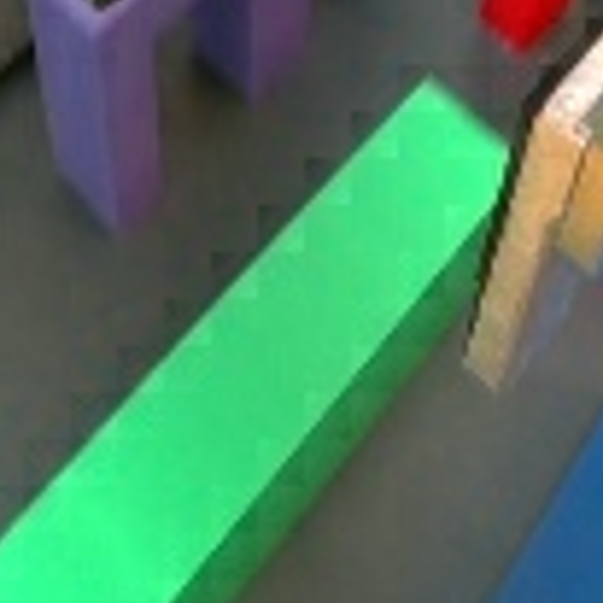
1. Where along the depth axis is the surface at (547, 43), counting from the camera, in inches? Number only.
13.5
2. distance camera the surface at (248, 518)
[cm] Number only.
22.1
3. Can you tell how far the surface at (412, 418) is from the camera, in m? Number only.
0.272
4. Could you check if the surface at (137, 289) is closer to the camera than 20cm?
no
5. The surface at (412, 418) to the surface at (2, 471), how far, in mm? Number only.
119
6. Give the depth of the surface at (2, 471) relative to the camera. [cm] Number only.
25.5
